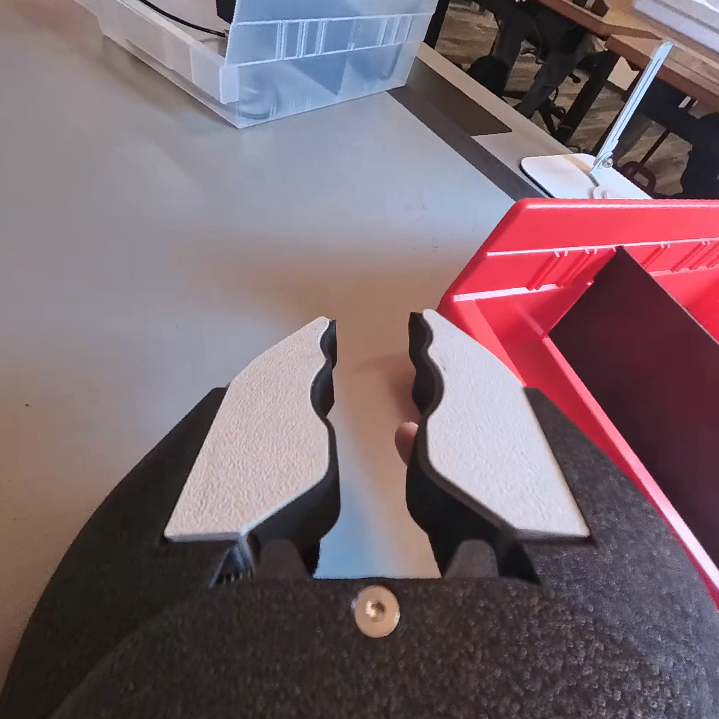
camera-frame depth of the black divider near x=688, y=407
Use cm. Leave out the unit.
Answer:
18.7
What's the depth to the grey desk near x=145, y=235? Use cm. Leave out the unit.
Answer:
23.5
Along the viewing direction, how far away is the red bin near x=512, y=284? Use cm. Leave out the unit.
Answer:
19.4
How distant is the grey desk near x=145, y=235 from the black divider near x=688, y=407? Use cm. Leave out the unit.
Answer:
31.8
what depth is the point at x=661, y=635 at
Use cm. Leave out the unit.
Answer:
5.0
